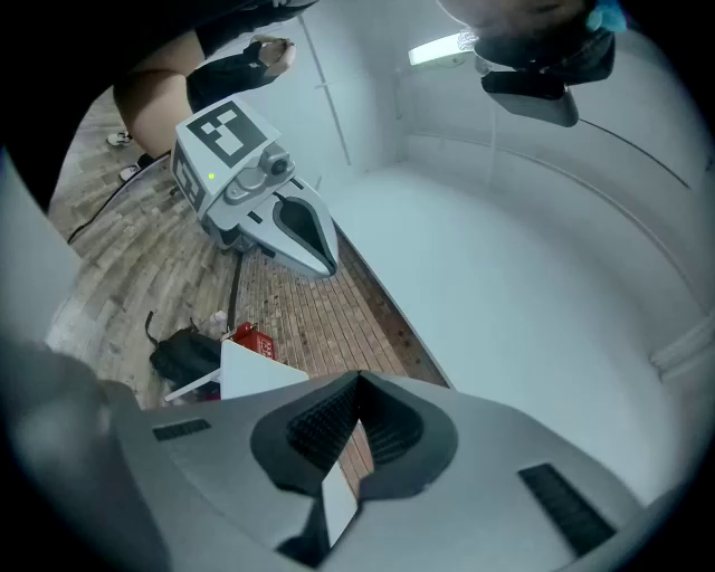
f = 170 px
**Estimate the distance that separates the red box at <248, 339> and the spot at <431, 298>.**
46.3 inches.

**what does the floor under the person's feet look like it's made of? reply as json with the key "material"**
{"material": "wood or wood-look planks"}

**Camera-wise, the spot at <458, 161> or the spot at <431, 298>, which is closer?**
The spot at <431, 298>.

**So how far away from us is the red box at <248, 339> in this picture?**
38.6 inches.

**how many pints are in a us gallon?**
8 pints

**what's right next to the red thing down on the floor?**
a black bag is next to it on the floor.

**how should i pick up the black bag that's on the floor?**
grab it by its strap and lift it slowly in case it's heavy or open.

